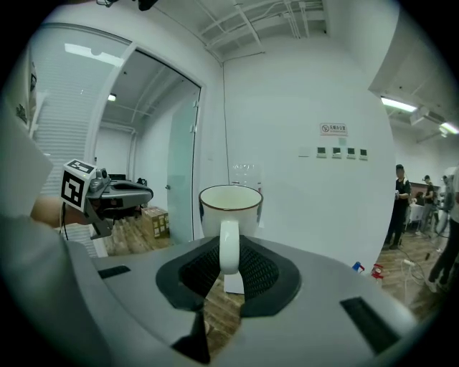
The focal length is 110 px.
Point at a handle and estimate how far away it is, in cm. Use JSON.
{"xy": [228, 246], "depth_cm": 8.6}
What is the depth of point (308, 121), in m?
0.772
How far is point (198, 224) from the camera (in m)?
1.168
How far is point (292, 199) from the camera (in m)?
0.879
